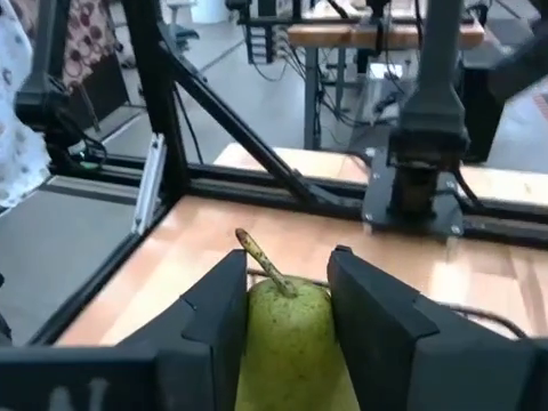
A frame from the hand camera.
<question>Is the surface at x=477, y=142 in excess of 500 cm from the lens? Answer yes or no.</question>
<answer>No</answer>
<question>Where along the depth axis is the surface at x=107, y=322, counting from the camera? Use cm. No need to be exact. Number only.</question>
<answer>42</answer>
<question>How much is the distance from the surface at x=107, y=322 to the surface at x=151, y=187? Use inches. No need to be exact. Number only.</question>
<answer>9</answer>
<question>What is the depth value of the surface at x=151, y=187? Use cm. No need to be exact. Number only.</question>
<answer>56</answer>
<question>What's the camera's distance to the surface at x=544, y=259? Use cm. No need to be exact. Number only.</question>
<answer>46</answer>
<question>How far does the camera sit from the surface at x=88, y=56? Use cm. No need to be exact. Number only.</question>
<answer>256</answer>
